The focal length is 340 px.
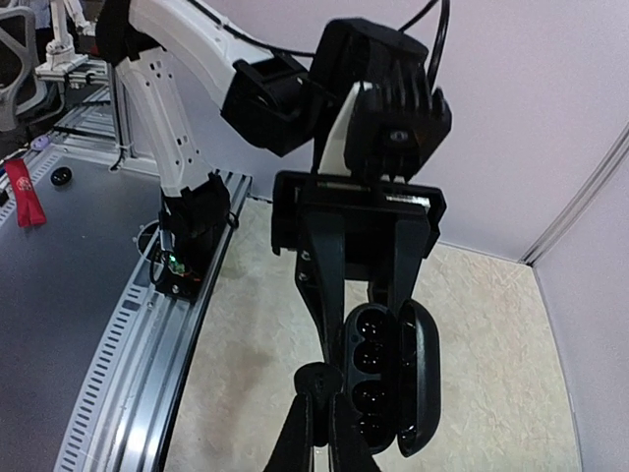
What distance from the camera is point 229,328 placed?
18.40 inches

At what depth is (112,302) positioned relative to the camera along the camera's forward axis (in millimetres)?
440

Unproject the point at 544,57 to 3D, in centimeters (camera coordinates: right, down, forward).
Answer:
(39.0, -30.1, 42.3)

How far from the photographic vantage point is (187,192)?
41.3 centimetres

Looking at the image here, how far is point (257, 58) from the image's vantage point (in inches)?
10.39

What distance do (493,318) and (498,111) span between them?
395 mm

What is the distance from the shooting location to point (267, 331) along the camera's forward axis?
1.574ft

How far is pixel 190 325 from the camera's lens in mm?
455

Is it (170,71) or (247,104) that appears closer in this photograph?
(247,104)

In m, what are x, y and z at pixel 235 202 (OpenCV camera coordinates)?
(-0.158, -0.064, 0.645)

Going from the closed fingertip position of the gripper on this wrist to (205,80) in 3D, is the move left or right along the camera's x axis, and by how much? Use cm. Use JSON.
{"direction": "left", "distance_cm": 10.3}

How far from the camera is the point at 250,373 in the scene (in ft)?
1.410

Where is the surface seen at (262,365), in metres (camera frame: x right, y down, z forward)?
(-0.074, 0.183, 0.442)

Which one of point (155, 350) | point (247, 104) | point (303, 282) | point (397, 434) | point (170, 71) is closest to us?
point (397, 434)

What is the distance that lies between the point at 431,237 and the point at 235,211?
492mm

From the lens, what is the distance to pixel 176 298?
47.5 centimetres

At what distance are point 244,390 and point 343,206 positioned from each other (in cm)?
34.6

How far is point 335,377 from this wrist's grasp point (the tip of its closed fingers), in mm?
11

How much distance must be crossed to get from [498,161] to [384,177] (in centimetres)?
52.5

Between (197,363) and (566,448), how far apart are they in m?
0.669

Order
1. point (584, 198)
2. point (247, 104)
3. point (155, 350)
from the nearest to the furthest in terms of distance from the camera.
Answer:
point (247, 104), point (155, 350), point (584, 198)

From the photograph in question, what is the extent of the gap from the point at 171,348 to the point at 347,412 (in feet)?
1.378

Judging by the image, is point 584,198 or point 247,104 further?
point 584,198

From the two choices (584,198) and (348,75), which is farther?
(584,198)

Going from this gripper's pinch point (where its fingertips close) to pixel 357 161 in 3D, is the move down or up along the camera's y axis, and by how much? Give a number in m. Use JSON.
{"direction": "up", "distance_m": 0.085}

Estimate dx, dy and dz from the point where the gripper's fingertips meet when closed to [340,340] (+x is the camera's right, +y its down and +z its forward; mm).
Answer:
(10, -5, 52)

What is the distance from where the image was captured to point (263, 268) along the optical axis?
1.816ft
